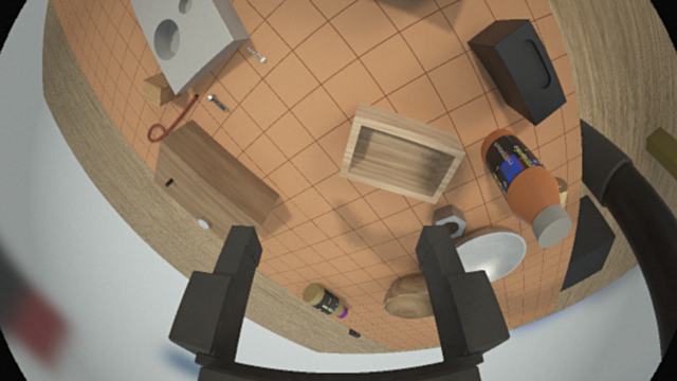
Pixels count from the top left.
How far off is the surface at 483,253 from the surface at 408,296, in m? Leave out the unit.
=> 0.165
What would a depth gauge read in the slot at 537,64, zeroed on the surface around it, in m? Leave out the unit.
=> 0.004
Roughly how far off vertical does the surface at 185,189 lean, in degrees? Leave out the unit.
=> 90
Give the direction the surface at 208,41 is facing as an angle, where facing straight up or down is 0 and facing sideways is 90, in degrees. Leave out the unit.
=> 0
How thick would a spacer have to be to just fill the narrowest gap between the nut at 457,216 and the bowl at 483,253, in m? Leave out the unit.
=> 0.007
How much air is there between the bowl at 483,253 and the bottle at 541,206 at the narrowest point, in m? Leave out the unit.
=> 0.069
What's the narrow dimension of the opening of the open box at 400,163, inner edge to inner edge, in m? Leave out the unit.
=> 0.048
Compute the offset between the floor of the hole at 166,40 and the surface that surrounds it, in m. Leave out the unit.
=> 0.023
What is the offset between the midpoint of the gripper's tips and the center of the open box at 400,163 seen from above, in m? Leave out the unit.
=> 0.040
